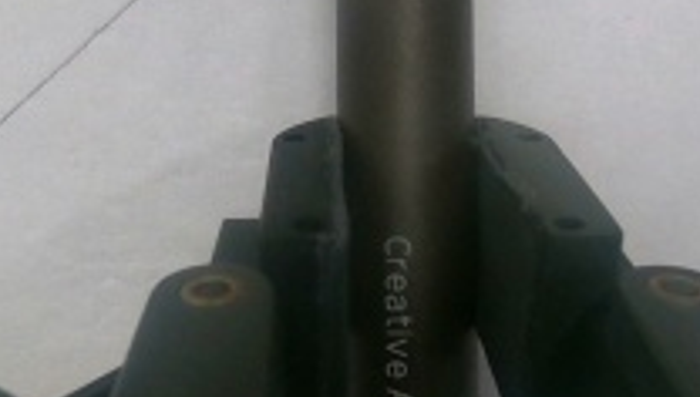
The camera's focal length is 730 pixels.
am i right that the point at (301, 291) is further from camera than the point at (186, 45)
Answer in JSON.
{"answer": false}
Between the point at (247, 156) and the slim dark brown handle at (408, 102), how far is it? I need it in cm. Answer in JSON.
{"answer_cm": 3.0}
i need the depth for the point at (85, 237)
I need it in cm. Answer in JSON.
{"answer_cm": 10.7}
